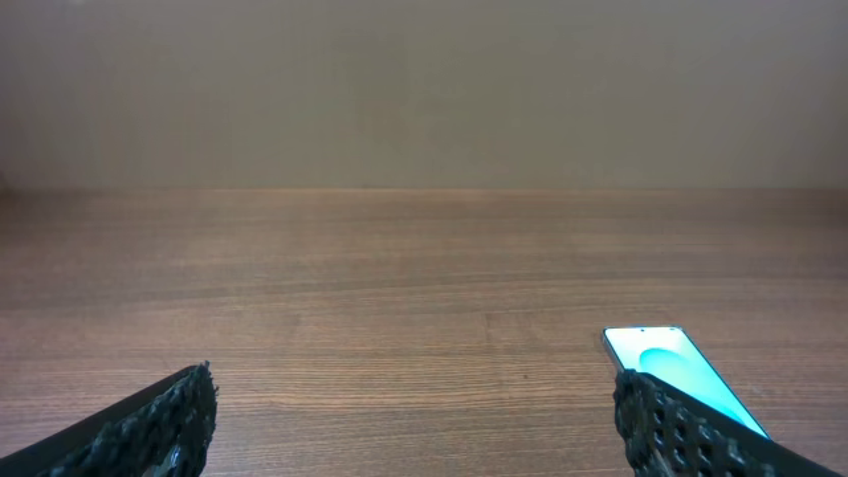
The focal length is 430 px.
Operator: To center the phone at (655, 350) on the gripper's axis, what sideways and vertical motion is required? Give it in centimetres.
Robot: 18.4 cm right, 15.7 cm down.
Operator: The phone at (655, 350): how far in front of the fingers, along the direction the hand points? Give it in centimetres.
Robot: 19.7 cm.
